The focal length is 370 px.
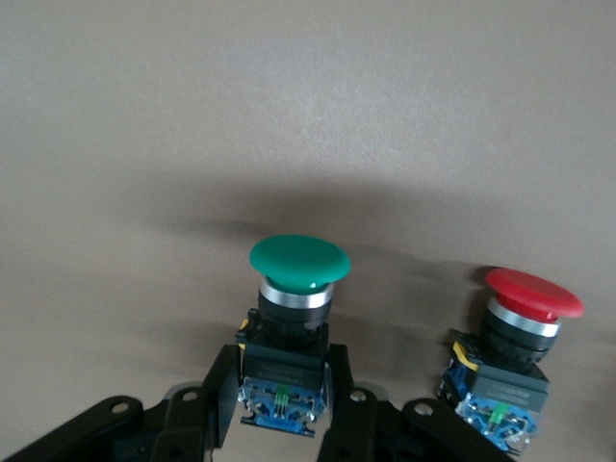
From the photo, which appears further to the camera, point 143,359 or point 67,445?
point 143,359

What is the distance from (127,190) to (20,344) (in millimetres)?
112

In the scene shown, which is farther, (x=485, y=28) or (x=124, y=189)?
(x=124, y=189)

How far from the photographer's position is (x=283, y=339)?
14.5 centimetres

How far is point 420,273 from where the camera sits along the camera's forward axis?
0.602 feet

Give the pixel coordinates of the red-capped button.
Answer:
(533, 294)

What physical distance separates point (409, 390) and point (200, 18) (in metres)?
0.210

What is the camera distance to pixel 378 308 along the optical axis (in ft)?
0.618

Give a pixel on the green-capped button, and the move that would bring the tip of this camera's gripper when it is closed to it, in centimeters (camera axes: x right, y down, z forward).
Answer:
(299, 262), offset (0.7, -4.8, -2.0)

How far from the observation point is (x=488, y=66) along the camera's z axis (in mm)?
164

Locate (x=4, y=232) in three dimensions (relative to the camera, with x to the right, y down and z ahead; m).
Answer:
(-0.163, 0.000, 0.196)

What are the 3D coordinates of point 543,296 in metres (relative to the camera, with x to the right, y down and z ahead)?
(0.097, 0.027, 0.153)

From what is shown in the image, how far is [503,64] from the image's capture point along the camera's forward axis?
0.163m

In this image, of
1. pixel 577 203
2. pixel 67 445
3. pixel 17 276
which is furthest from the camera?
pixel 17 276

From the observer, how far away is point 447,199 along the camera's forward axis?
0.577 ft

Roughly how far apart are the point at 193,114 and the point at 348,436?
0.498ft

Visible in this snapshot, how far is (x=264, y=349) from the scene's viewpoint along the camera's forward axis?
145 mm

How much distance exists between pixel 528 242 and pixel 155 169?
0.606 ft

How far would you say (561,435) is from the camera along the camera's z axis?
194 mm
